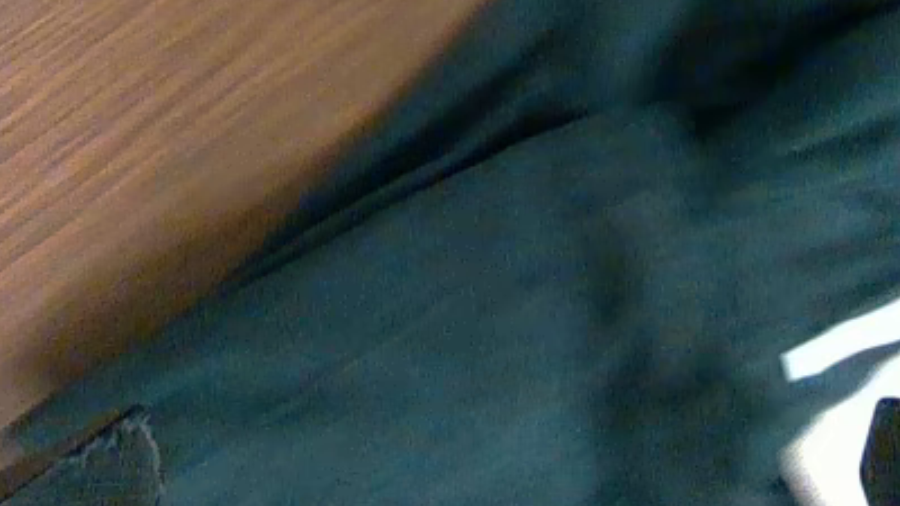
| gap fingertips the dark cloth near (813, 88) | 0.18 meters. |
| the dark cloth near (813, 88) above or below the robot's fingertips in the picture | Above. |
